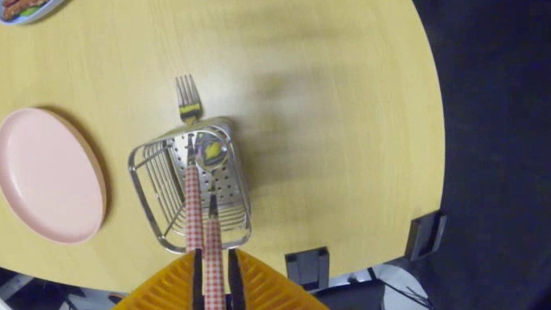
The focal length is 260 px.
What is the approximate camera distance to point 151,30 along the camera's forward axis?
0.229m

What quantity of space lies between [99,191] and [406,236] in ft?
1.352

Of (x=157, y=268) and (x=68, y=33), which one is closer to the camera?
(x=68, y=33)

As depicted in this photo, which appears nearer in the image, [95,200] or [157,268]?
[95,200]

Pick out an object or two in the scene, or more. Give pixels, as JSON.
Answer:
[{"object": "spoon", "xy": [213, 226]}, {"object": "wire cutlery holder", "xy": [226, 187]}]

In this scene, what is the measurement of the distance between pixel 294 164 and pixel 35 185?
1.164 feet

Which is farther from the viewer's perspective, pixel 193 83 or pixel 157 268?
pixel 157 268

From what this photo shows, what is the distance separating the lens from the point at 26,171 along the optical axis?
0.772ft

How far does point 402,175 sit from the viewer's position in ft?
0.996

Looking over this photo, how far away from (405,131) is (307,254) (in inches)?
8.33

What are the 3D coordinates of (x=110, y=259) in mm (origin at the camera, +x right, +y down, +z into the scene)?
(-226, 180, 289)

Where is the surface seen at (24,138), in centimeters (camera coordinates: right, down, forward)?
(-33.1, -2.1, 22.3)

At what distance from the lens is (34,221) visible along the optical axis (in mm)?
238

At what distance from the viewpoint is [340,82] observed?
26.9 cm

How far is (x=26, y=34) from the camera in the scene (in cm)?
19.0

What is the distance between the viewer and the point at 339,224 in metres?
0.306

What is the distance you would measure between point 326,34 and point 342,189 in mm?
200

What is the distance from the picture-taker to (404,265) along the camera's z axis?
1089mm
